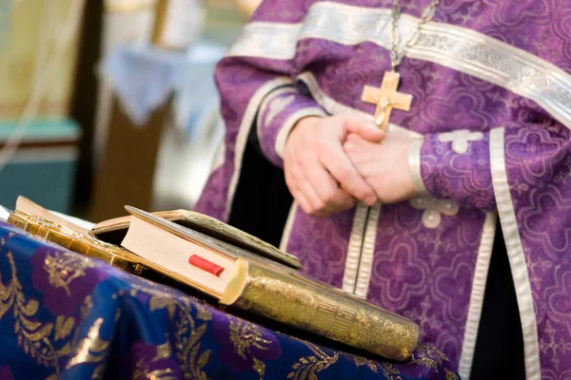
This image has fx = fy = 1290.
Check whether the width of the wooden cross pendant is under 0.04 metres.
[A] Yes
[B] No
[B] No

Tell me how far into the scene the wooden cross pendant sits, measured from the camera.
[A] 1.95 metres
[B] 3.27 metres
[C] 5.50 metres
[A] 1.95 metres

